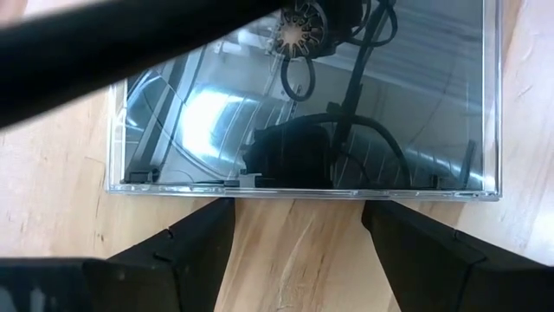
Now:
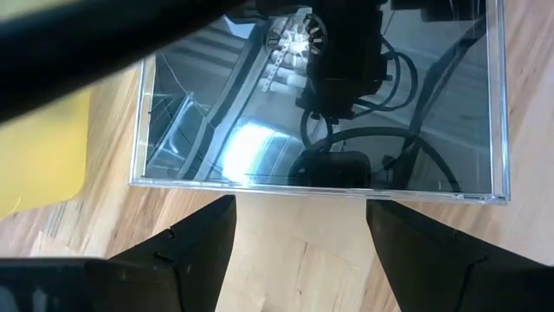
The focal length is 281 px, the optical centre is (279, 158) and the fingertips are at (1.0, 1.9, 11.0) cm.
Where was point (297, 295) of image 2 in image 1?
[98, 242]
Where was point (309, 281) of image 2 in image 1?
[113, 224]
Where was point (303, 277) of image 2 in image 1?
[105, 217]
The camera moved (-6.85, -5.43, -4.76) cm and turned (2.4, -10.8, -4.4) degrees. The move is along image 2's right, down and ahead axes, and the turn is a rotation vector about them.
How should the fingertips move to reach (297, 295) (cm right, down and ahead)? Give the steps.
Same point in image 1: (98, 242)
Lens distortion: small
With the camera's turn undone = (98, 242) rotated by (-2.4, 10.8, 4.4) degrees = (158, 235)
Shift in x = 158 - 297 = -139 px
Pixels from centre = 158 - 279 = -121 px
Depth = (focal length * move right - pixels from centre * move ahead) / shift = (281 * (-6.85) - (-121) * (-4.76)) / (-139) = (-1924.85 - 575.96) / (-139) = -2500.81 / (-139) = 18.0 cm
Right of the camera = (x - centre x) * depth / focal length = (297 - 279) * 18.0 / 281 = 1.2 cm
Down from the camera = (y - centre y) * depth / focal length = (295 - 158) * 18.0 / 281 = 8.8 cm
From the fingertips = (right, down, depth) - fingertips = (1.2, 8.8, 18.0) - (1.0, 1.9, 11.0) = (0.2, 6.9, 7.0) cm
Would closing now pinch that exact spot? no
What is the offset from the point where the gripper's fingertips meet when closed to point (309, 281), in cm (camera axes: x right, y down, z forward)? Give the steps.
Same point in image 1: (113, 224)
Lens distortion: small
With the camera's turn undone = (113, 224) rotated by (-2.4, 10.8, 4.4) degrees = (172, 220)
Shift in x = 172 - 309 = -137 px
Pixels from centre = 172 - 279 = -107 px
Depth = (focal length * move right - pixels from centre * move ahead) / shift = (281 * (-6.85) - (-107) * (-4.76)) / (-137) = (-1924.85 - 509.32) / (-137) = -2434.17 / (-137) = 17.8 cm
Right of the camera = (x - centre x) * depth / focal length = (309 - 279) * 17.8 / 281 = 1.9 cm
Down from the camera = (y - centre y) * depth / focal length = (281 - 158) * 17.8 / 281 = 7.8 cm
From the fingertips = (right, down, depth) - fingertips = (1.9, 7.8, 17.8) - (1.0, 1.9, 11.0) = (0.9, 5.9, 6.8) cm
Would closing now pinch that exact spot? no
